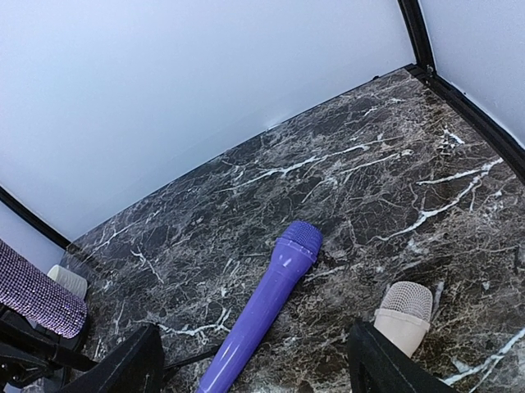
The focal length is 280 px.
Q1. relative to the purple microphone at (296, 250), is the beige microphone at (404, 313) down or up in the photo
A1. down

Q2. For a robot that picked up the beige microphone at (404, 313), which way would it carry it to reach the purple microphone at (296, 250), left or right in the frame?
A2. left

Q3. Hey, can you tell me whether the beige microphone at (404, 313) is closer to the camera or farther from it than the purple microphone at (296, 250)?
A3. closer

